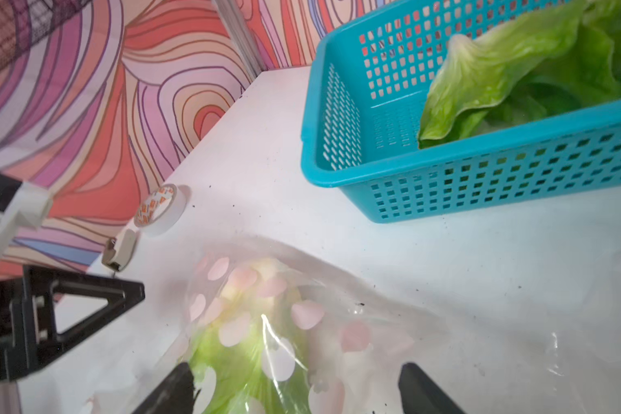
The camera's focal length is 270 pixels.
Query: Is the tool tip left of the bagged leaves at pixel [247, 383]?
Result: no
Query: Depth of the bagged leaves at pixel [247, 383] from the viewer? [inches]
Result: Roughly 6.8 inches from the viewpoint.
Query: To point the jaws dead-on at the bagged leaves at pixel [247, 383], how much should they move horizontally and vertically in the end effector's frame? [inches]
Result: It's 1.2 inches to the left and 2.9 inches down.
